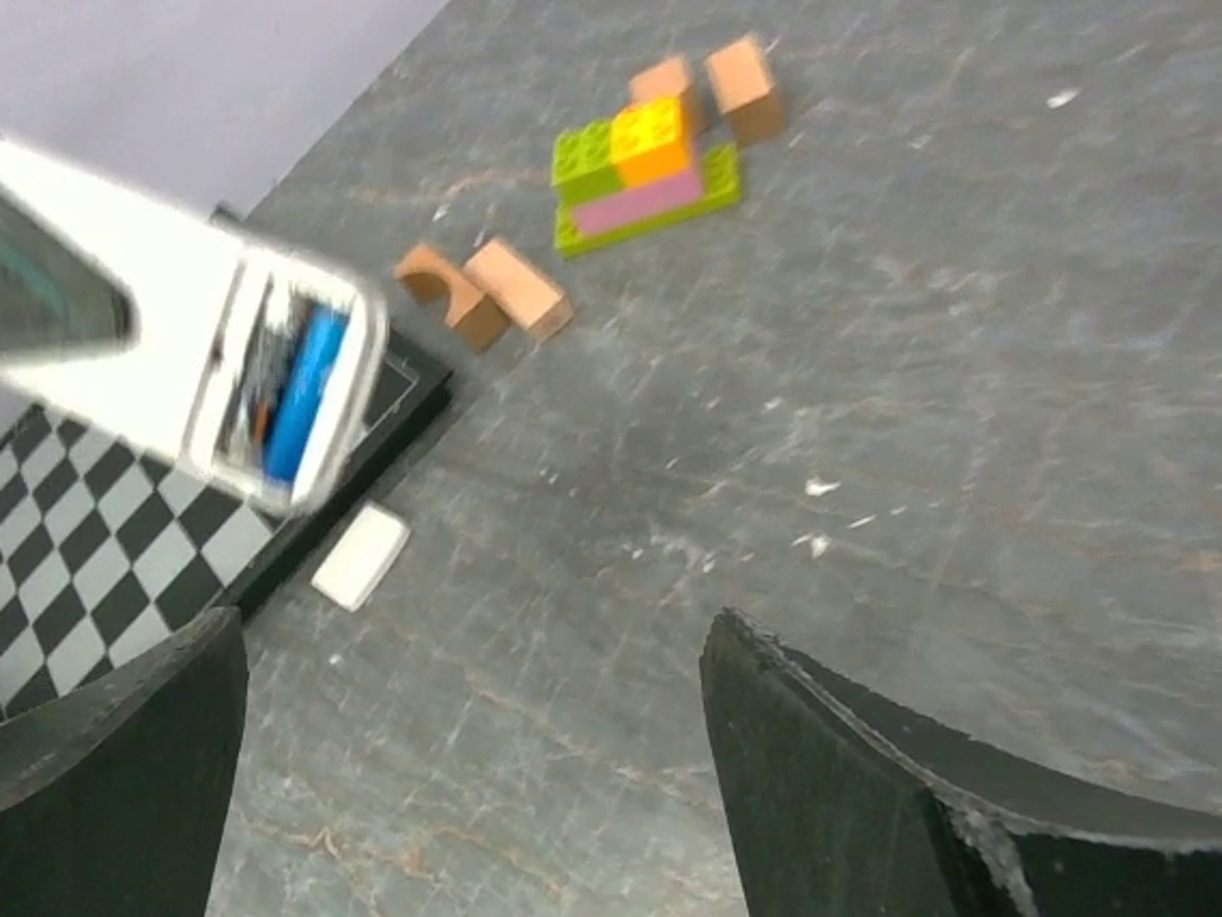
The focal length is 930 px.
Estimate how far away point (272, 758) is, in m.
0.426
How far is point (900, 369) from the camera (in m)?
0.365
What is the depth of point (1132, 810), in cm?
7.1
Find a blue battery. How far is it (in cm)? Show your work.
Pixel: (325, 323)
Opposite edges: (275, 478), (331, 311)
Apparent size = √((331 − 275)² + (478 − 311)²) = 176 px
Physical size ≈ 3.9 cm
Depth = focal length × physical size ÷ apparent size = 930 × 3.9 ÷ 176 = 20.6 cm
